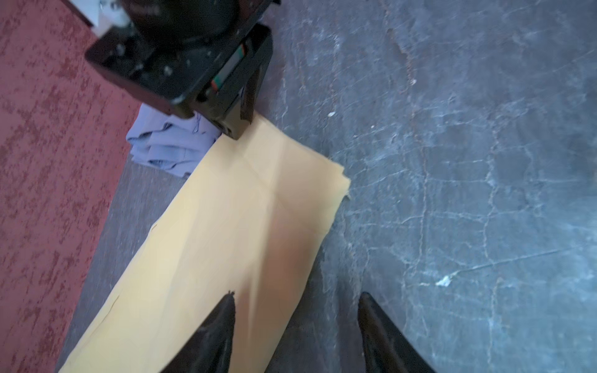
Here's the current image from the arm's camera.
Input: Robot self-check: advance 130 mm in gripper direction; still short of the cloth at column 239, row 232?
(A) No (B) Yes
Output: (A)
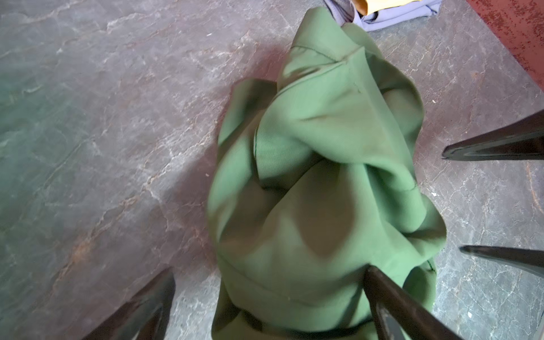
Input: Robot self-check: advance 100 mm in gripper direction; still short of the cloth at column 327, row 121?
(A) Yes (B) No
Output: (B)
